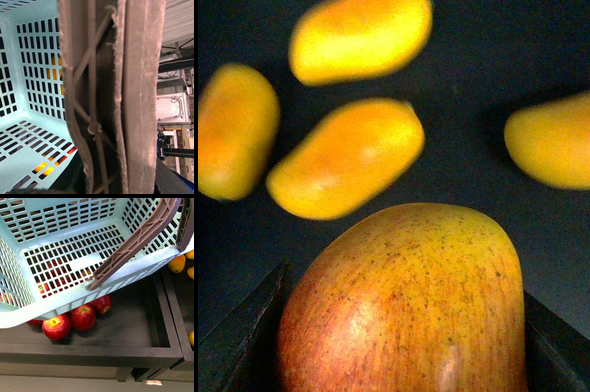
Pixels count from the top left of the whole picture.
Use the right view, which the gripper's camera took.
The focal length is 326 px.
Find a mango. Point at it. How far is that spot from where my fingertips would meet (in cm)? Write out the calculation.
Where the fingertips would meet: pixel (384, 272), depth ≈ 10.0 cm
Mango: pixel (408, 293), depth ≈ 6.3 cm
Forward = object depth − fingertip depth = 6.3 − 10.0 = -3.7 cm
Right of the fingertips ≈ 0.2 cm
Down from the fingertips ≈ -0.4 cm
Distance = √(forward² + right² + down²) = √((-3.7)² + 0.2² + (-0.4)²) = 3.7 cm
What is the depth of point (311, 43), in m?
0.238
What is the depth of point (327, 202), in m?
0.211
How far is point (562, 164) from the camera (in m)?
0.188
